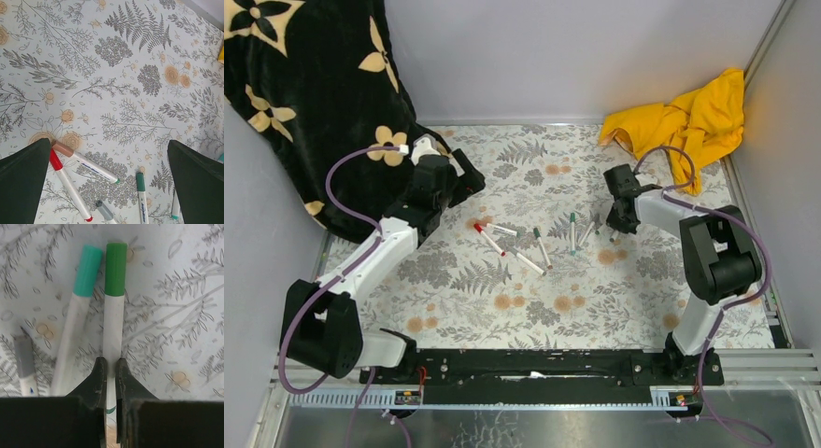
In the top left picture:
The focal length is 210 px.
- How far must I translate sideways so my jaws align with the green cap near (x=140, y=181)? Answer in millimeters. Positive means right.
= 49
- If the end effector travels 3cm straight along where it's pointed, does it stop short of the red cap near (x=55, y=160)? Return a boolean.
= True
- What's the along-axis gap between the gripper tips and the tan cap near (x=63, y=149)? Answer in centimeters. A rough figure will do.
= 7
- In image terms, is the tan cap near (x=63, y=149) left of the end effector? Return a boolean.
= True
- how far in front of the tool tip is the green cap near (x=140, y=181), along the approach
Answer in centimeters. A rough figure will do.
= 6
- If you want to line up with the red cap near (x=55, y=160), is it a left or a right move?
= left
